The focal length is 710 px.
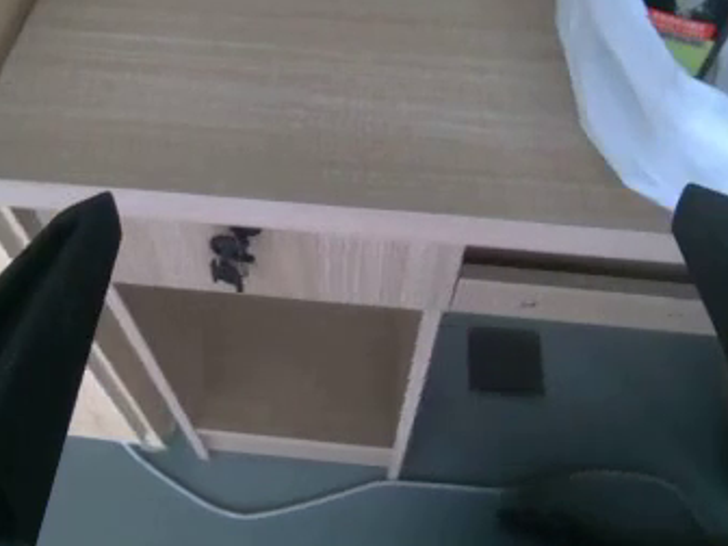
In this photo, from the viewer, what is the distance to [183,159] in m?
0.438

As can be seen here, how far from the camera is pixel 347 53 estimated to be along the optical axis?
1.624 feet

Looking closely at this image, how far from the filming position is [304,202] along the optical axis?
42.5cm

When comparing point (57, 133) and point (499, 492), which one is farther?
point (499, 492)

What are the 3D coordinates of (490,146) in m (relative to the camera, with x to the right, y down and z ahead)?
(0.080, -0.080, 0.457)

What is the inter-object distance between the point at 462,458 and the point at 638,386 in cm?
30.9

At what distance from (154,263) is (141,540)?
2.108 feet

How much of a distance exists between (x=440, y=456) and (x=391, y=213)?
74.5cm

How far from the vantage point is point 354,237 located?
482 mm

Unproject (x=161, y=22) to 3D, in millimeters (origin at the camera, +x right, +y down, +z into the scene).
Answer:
(-145, -179, 502)

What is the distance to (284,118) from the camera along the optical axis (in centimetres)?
46.0

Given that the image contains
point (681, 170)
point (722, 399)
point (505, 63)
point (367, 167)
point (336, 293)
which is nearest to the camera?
point (681, 170)

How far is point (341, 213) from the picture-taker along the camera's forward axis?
0.429 m

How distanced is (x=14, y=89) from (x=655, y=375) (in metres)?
1.036

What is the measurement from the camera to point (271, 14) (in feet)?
1.680

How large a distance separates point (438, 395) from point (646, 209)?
74.5 cm

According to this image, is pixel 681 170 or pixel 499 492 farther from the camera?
pixel 499 492

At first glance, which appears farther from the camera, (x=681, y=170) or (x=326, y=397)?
(x=326, y=397)

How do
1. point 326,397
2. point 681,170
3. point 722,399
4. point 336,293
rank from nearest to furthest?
point 681,170 → point 336,293 → point 326,397 → point 722,399

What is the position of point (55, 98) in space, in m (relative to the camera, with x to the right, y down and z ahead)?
(-0.203, -0.115, 0.460)

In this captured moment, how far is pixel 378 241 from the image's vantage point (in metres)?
0.485

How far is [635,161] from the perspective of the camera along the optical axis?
408mm

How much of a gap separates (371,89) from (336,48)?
47 mm
